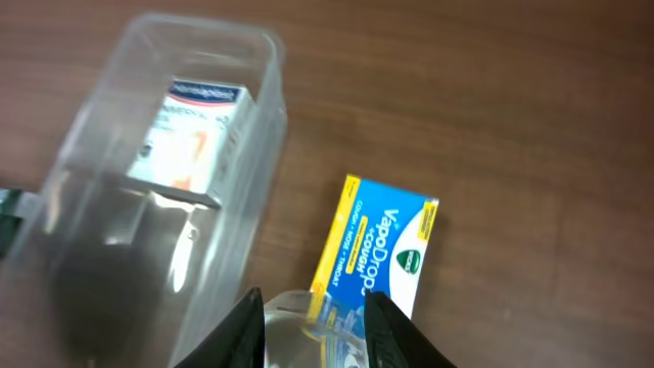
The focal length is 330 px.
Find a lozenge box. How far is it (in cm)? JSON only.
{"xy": [375, 246], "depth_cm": 26.6}
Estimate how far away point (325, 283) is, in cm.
26.1
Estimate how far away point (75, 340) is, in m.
0.28
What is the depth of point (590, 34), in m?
0.36
